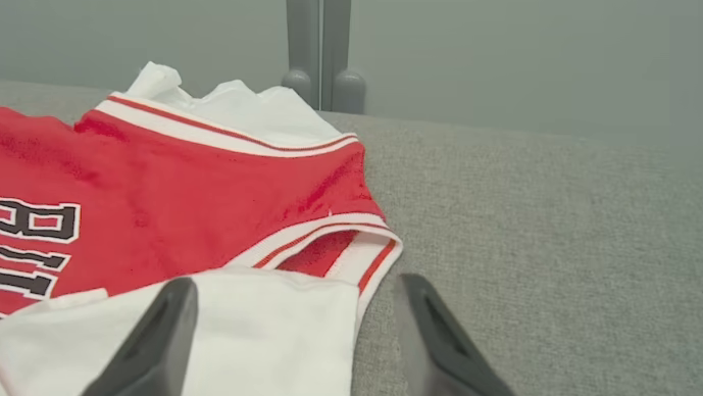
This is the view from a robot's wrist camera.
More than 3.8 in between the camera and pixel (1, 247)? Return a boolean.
true
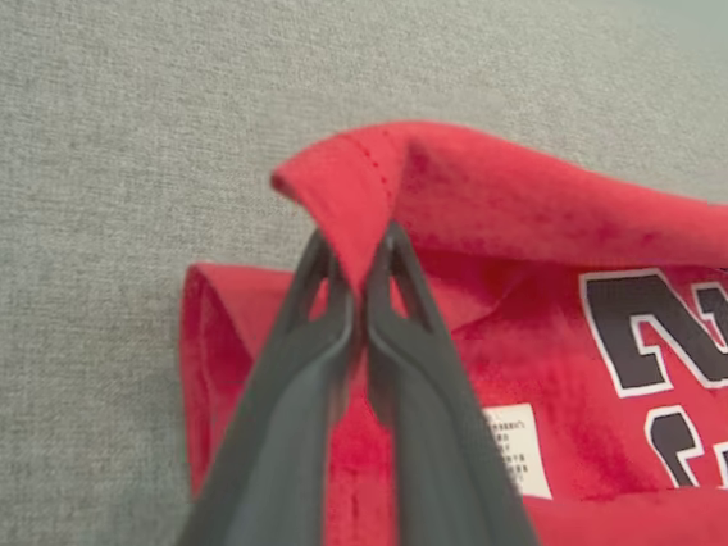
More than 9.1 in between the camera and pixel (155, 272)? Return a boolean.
false
